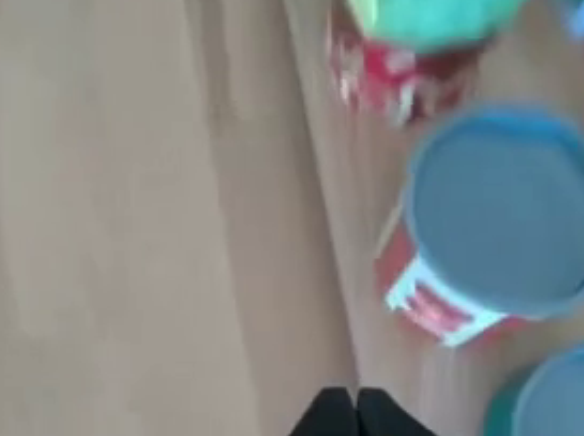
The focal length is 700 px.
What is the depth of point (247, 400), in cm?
28.5
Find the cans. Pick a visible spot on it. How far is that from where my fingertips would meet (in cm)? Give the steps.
Where the fingertips would meet: pixel (343, 431), depth ~ 10.9 cm
Cans: pixel (514, 223), depth ~ 20.1 cm
Ahead = object depth - fingertip depth = 20.1 - 10.9 = 9.2 cm
Right of the fingertips ~ 5.9 cm
Down from the fingertips ~ -4.5 cm
Distance = sqrt(ahead**2 + right**2 + down**2) = sqrt(9.2**2 + 5.9**2 + (-4.5)**2) = 11.8 cm
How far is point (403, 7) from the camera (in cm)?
20.5
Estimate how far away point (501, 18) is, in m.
0.21
